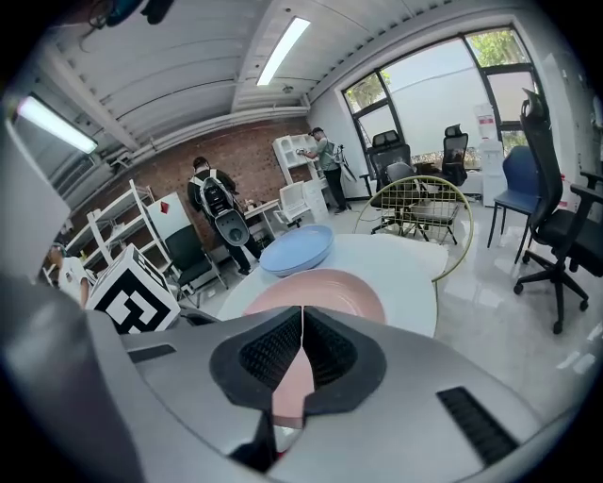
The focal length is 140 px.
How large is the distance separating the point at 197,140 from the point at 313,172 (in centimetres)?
257.5

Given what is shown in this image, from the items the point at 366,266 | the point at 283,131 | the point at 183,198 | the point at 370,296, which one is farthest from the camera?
the point at 283,131

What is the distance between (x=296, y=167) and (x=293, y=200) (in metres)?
1.38

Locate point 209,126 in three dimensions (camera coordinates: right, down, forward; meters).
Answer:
(-1.634, -1.926, 1.868)

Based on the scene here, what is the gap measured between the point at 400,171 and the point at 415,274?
1.13 metres

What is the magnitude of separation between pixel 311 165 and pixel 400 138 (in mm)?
1976

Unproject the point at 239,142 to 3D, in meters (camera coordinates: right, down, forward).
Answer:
(-1.277, -1.900, 2.453)

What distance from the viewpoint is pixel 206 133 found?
2004mm

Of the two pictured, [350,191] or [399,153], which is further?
[350,191]

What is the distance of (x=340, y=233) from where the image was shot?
2.03 metres

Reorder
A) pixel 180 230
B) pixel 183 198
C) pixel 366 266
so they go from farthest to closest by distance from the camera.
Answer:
1. pixel 183 198
2. pixel 180 230
3. pixel 366 266

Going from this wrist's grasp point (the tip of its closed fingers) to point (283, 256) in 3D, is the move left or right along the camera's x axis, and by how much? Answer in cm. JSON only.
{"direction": "left", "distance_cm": 5.9}

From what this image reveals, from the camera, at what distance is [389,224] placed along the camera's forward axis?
1515mm

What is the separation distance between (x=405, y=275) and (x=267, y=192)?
3033 mm

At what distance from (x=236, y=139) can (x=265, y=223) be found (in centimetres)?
184.1

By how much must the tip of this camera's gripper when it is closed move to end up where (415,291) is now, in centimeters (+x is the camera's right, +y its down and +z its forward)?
(18.6, 3.5, 7.8)

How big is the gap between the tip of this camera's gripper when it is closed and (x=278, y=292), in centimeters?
21.9

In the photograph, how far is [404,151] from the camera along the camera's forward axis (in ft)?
4.33

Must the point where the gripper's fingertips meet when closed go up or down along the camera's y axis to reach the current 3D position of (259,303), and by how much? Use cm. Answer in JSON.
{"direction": "down", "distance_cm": 9.2}

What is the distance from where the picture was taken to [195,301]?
5.475 feet

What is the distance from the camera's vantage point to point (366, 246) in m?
0.35

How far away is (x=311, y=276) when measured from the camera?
0.30 meters

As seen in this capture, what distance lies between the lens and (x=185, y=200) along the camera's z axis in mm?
2150

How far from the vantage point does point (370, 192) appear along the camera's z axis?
1.51 meters

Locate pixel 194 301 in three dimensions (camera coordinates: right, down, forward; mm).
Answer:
(-1567, 939, 1671)

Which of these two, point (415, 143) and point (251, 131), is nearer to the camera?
point (415, 143)
